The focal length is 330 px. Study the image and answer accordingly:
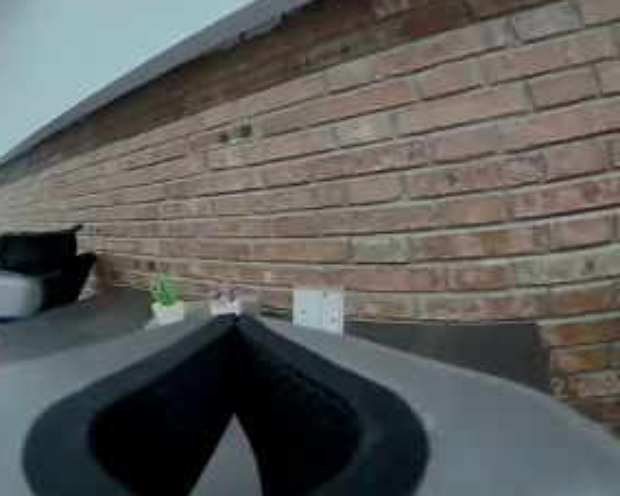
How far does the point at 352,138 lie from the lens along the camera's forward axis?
633 mm

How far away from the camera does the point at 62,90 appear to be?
877 millimetres

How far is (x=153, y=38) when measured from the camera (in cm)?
62.4

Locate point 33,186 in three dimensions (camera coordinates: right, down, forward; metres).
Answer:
(-1.513, -0.264, 1.422)

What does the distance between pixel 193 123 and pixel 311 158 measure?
36.2cm

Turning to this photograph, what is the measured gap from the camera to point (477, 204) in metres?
0.571

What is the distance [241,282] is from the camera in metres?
0.846

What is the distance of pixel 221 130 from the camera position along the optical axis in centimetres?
76.0

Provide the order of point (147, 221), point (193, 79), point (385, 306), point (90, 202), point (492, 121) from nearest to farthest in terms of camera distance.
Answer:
point (492, 121)
point (385, 306)
point (193, 79)
point (147, 221)
point (90, 202)

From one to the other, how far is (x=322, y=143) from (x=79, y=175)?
108.1cm

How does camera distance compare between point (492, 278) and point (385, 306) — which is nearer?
point (492, 278)

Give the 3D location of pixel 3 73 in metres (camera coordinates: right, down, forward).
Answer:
(-1.688, -0.890, 1.164)

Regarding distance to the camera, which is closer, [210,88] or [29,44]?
[210,88]

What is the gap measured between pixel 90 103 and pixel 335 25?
83.8 centimetres

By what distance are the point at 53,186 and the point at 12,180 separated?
2.630 ft

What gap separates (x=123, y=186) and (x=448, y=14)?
1.055 m

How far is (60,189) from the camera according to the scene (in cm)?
124.9

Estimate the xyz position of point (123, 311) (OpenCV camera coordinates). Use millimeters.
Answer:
(-515, 202, 863)

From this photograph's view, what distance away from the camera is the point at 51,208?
1333mm

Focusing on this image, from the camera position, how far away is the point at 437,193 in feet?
1.949

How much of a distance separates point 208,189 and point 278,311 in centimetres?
35.5

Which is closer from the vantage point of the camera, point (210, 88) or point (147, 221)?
point (210, 88)

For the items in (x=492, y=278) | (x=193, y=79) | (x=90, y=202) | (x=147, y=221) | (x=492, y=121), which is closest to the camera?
(x=492, y=121)
